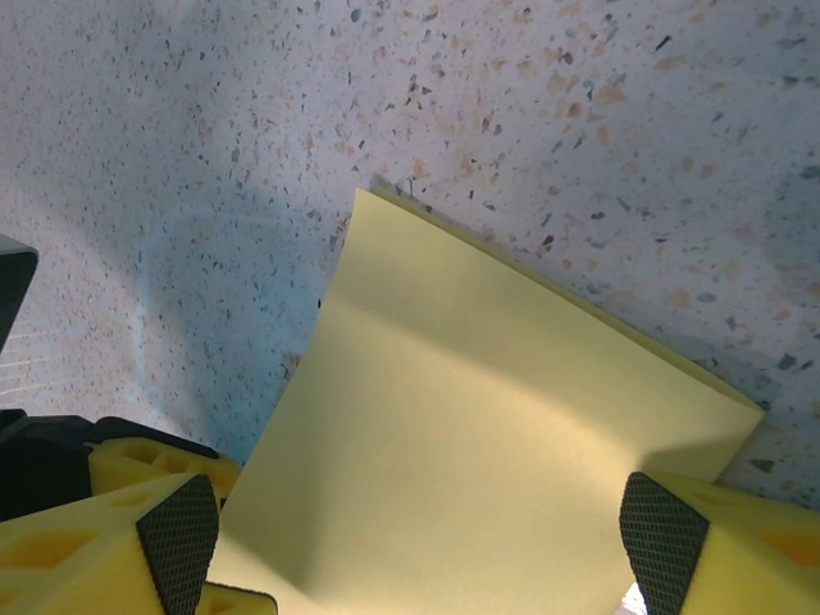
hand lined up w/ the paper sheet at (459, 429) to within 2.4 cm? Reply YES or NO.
YES
